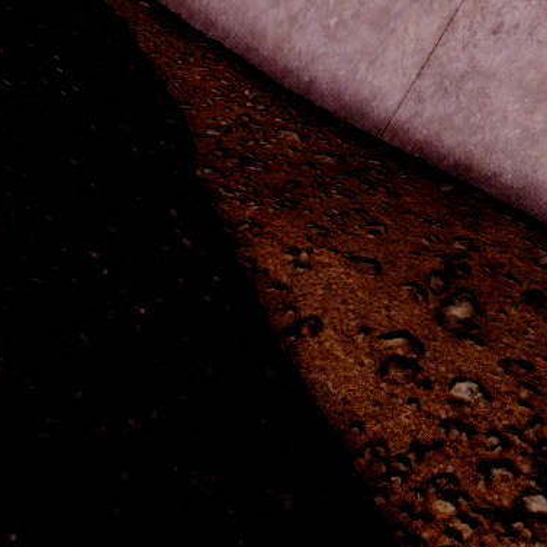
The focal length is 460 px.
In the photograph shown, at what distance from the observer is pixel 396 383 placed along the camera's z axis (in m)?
1.86

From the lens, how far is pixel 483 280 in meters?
2.32

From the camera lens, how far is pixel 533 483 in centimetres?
157

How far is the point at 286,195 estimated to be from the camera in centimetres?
288

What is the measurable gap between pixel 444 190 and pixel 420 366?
5.37 feet

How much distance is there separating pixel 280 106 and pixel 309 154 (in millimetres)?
966

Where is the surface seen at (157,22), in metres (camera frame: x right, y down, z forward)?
(-1.35, -2.94, 5.38)

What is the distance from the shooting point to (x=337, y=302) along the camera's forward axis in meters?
2.16

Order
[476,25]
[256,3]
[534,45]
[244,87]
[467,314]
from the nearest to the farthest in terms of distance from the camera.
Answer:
[467,314]
[534,45]
[476,25]
[244,87]
[256,3]

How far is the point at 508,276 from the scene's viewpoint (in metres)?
2.37

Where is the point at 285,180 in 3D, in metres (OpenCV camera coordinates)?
(0.08, -0.61, 3.03)

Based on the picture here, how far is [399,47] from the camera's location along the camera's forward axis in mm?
3638

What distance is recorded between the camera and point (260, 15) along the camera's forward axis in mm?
4733

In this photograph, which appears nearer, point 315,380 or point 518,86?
point 315,380

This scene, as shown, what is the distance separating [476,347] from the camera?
1967mm

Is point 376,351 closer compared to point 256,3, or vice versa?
point 376,351

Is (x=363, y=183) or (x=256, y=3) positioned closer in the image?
(x=363, y=183)

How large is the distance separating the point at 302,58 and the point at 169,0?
264cm

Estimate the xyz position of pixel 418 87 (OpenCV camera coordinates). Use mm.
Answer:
(1149, -1464, 3548)

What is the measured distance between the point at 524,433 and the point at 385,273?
93 centimetres

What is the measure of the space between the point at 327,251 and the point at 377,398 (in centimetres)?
84

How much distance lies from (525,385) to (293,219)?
4.63 feet

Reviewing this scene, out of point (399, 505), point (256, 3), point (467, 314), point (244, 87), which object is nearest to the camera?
point (399, 505)
